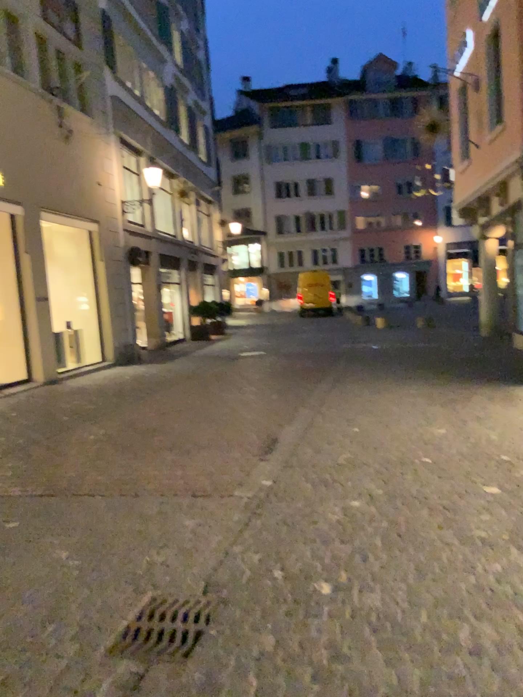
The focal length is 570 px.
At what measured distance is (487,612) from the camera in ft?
7.58

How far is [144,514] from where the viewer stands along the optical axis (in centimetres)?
378

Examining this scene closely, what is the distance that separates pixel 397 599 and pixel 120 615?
1.23 m

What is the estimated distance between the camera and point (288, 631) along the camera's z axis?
2328 mm

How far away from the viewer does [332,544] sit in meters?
3.11

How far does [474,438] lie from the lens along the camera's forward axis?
4.62 meters

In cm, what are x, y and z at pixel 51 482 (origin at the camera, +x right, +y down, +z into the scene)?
(-168, 113, 458)

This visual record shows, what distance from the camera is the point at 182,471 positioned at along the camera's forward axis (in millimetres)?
4602

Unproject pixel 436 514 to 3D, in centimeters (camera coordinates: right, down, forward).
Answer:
(103, 102, 334)

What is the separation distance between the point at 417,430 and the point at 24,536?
10.5 ft

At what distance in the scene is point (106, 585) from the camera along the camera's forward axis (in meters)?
2.83

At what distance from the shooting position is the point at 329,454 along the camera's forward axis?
15.2 feet

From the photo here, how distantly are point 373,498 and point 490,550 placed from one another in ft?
3.09

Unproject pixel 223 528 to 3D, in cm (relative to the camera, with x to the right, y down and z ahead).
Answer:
(-22, 114, 347)

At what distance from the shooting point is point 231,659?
2209 millimetres

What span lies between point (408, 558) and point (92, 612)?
1532 mm
